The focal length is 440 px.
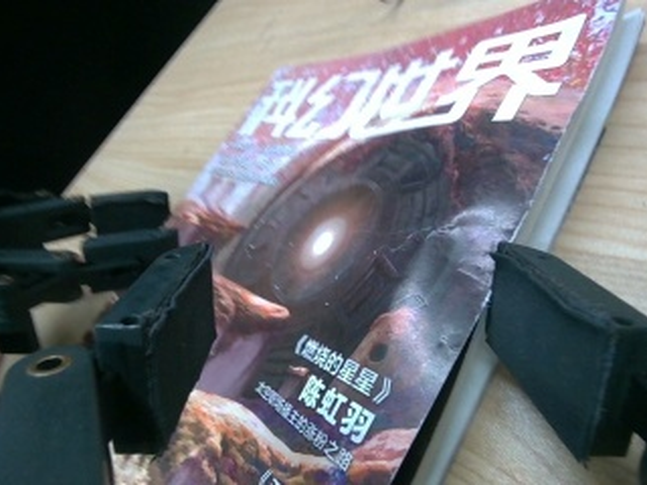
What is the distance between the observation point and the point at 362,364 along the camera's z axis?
12.1 centimetres

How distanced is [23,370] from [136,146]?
0.32m

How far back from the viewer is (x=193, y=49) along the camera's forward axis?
40.9cm

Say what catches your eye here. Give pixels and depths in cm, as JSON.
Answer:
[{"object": "magazine", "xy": [360, 203], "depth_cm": 15.7}]

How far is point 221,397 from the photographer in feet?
0.47

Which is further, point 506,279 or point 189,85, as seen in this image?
point 189,85

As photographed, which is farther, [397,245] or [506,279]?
[397,245]

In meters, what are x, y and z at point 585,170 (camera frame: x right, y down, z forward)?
(0.073, -0.020, 0.123)

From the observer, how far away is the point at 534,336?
0.259 ft

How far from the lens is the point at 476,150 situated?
0.14 m

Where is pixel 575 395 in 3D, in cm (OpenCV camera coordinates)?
(4.0, 2.4, 7.0)

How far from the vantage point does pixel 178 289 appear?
0.08 m

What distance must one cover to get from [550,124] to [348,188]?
6.9cm

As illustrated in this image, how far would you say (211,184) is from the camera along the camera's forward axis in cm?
23.0

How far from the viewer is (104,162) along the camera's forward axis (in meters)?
0.37

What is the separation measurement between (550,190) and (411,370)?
6.3cm

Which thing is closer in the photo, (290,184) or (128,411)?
(128,411)
